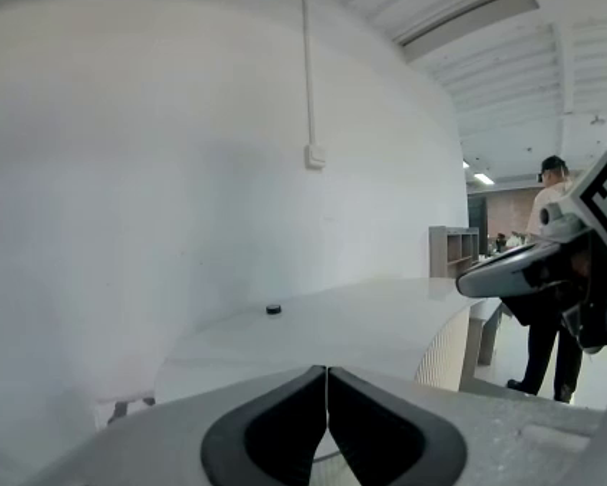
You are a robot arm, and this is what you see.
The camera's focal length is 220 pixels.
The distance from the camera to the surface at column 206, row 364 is 39.7 centimetres.
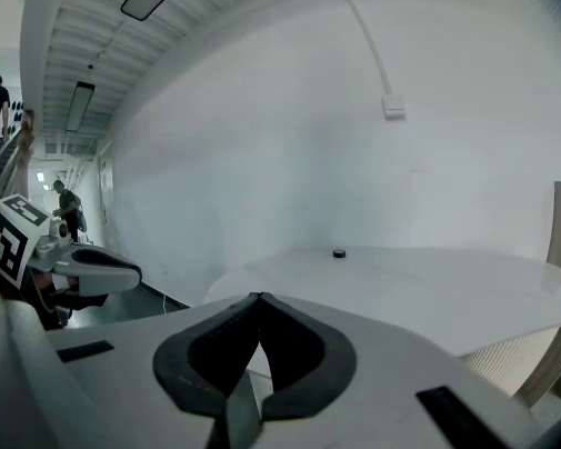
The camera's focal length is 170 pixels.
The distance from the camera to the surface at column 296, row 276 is 53.4 centimetres.
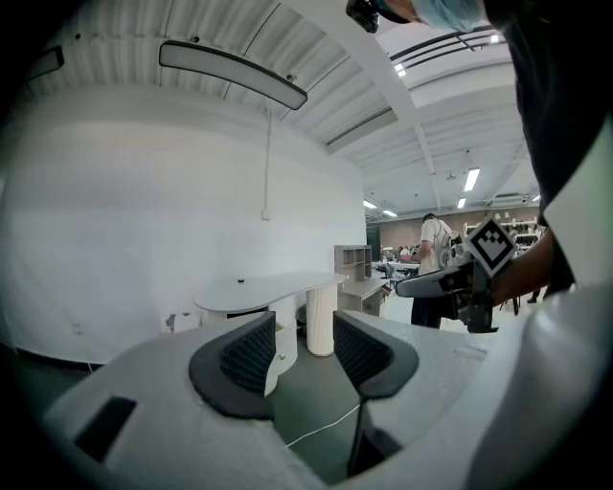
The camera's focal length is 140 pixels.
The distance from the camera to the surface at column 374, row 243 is 276.7 centimetres.
